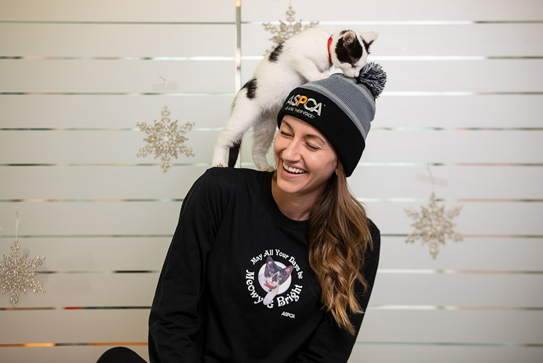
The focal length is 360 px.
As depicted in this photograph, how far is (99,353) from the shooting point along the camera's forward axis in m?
1.85

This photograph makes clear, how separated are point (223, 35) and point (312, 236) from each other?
1.16m

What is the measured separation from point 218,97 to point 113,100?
52 cm

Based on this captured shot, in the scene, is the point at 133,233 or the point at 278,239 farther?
the point at 133,233

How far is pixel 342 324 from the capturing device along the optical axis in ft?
3.69

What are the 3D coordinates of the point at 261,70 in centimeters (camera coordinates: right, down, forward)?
(-3, -37, 118)

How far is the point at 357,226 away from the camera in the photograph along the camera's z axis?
113cm

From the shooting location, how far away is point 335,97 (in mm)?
970

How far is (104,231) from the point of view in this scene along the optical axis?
1811mm

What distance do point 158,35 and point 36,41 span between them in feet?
1.97

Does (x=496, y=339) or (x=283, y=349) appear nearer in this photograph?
(x=283, y=349)

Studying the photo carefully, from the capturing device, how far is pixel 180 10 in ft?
5.76

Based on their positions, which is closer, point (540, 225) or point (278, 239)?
point (278, 239)

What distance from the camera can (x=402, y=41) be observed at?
1778mm

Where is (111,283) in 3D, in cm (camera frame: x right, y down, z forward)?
(-82, 52, 183)

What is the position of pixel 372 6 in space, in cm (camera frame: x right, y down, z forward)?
(50, -87, 176)

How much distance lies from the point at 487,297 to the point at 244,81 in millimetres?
1683

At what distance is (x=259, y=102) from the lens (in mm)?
1161

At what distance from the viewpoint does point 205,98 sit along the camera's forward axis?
1776 millimetres

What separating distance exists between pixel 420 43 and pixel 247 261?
1.42 metres

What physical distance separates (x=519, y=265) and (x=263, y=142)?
1.55 m
